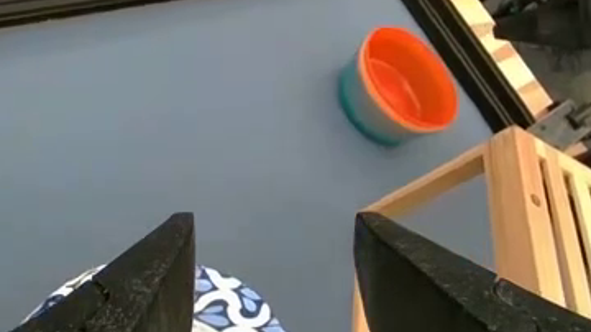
Query: Which is at a greater distance from the camera, the spot at [419, 143] or the spot at [268, 285]?
Result: The spot at [419, 143]
Query: what depth is the spot at [40, 321] at
Result: 6.1 centimeters
Query: Looking at this photo, what's the depth of the spot at [237, 193]?
Result: 44.1 centimeters
Query: Roughly how far is the spot at [237, 193] from the spot at [40, 321] in the actual scene?
Result: 38.1 centimeters
Query: Tell me the distance from the camera to the spot at [296, 18].
Result: 58.6 centimeters
Query: Relative to the camera, is the spot at [555, 240] farther off than the spot at [122, 48]? Yes or no?
Result: No
